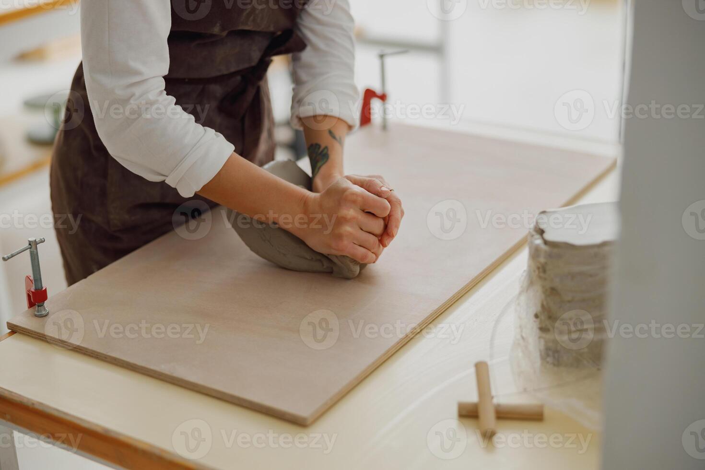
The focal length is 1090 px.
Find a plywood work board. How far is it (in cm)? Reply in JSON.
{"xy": [316, 315], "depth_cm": 135.2}
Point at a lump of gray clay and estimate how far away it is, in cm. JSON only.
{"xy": [287, 241], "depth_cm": 144.7}
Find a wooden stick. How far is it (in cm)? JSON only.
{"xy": [505, 411], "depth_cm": 119.3}
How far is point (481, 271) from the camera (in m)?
1.439
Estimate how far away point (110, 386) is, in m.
1.264
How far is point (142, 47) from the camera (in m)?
1.334
